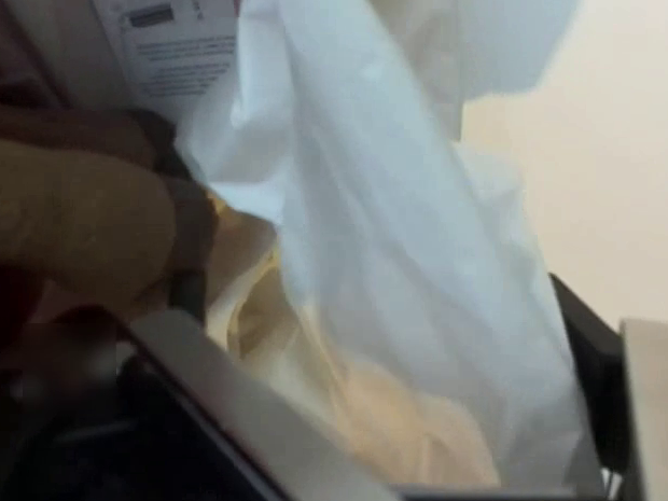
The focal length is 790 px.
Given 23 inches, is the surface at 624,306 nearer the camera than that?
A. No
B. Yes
B.
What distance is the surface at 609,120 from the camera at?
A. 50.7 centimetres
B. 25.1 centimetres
B.
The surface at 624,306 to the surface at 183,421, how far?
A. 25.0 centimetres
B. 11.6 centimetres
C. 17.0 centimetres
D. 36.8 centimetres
A.
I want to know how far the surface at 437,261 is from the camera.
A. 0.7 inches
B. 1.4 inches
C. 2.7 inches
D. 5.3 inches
D.
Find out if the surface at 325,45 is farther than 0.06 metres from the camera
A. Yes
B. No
A.
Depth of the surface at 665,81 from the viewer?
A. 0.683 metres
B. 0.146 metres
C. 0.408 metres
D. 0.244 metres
D.
